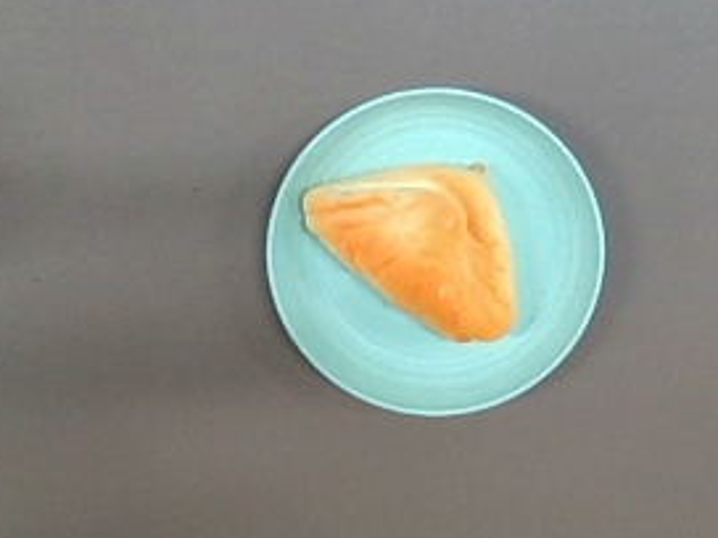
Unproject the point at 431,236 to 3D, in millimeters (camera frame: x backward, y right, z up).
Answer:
(-572, 42, 19)

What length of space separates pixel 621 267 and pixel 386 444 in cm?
18.5

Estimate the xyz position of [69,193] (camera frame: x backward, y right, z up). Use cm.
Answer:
(-62.7, -17.3, 4.6)

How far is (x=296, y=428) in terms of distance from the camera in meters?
0.655

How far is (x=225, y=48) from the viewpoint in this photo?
1.963ft

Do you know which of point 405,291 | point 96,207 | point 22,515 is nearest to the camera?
point 405,291

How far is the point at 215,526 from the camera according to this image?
676 mm

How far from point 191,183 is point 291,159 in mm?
62

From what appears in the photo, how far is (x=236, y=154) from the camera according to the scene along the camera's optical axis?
24.15 inches

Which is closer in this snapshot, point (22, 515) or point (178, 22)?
point (178, 22)

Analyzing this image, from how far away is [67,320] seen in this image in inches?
25.49

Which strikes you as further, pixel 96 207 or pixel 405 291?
pixel 96 207

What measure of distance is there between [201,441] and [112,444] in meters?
0.057

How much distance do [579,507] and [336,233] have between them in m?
0.244

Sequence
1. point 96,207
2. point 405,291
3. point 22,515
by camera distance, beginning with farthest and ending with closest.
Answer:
point 22,515 > point 96,207 > point 405,291

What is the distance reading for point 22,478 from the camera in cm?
67.7

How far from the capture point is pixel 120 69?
1.987 ft

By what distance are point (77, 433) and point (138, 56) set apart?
24.3cm

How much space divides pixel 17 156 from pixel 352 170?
0.664ft

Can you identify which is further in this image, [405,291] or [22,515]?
[22,515]

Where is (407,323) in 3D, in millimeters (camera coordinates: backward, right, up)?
(-623, 31, -32)

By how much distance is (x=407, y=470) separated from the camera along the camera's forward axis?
2.155 feet

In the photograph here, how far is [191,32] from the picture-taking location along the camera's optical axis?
23.51 inches
